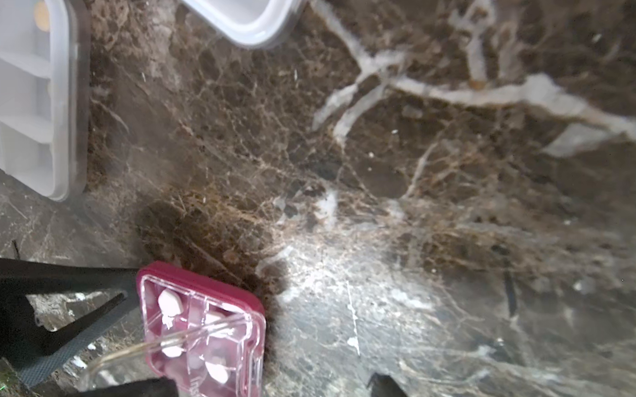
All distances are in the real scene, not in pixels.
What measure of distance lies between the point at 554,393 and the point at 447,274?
0.055 metres

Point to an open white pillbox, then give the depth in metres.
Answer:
(20, 91), 0.131 metres

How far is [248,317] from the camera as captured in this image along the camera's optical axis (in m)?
0.126

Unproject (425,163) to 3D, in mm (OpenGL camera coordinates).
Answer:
(35, 10, -109)

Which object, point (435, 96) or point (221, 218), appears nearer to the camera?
point (435, 96)

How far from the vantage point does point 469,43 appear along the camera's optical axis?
0.323 ft

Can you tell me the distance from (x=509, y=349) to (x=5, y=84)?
236 millimetres

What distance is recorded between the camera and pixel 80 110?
13.3 cm

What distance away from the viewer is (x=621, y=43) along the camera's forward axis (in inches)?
3.60

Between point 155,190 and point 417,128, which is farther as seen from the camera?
point 155,190

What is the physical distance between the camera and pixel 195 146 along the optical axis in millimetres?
130

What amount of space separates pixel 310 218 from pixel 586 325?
0.096m

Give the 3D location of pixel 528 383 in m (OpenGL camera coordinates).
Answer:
(0.076, -0.064, -0.121)

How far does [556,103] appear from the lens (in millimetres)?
97

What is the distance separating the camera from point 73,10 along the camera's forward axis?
11.7cm

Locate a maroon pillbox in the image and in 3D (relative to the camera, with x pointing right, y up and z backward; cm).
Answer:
[204,341], at (-5.2, -6.1, -13.0)

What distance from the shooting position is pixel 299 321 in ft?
0.460
